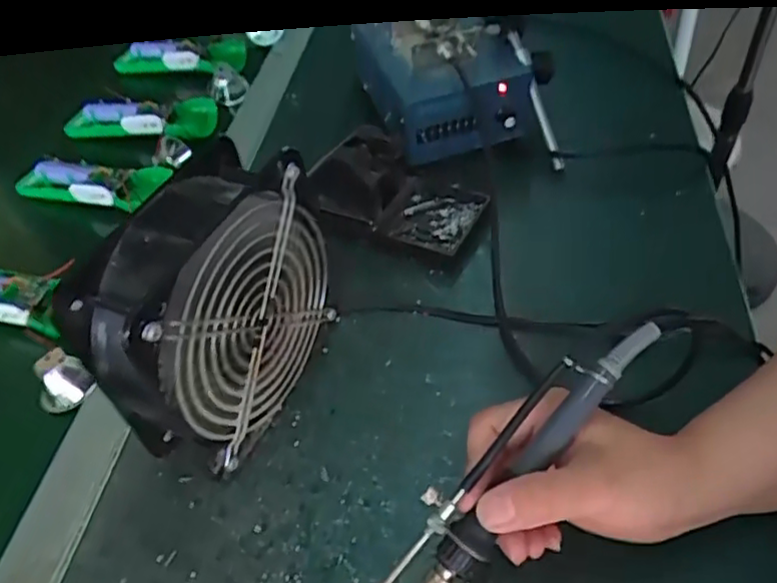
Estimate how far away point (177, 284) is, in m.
0.331
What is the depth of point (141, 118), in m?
0.557
